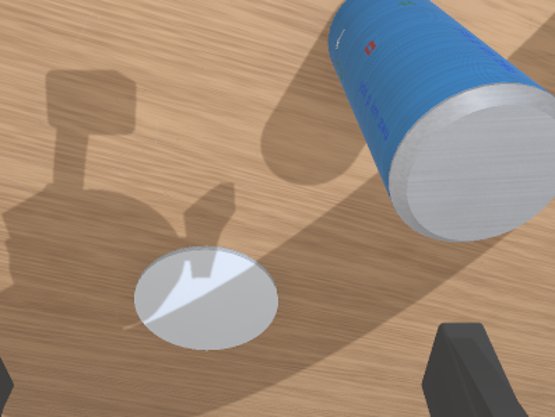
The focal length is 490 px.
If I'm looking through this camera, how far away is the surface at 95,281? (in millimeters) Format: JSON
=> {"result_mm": 335}
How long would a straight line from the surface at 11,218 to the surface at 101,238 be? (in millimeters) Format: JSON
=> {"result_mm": 54}
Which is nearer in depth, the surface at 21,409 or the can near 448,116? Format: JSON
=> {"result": "can near 448,116"}
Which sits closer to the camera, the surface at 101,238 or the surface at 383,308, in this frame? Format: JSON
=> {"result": "surface at 101,238"}
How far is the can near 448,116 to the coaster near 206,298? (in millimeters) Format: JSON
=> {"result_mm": 252}
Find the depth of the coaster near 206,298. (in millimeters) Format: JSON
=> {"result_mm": 345}
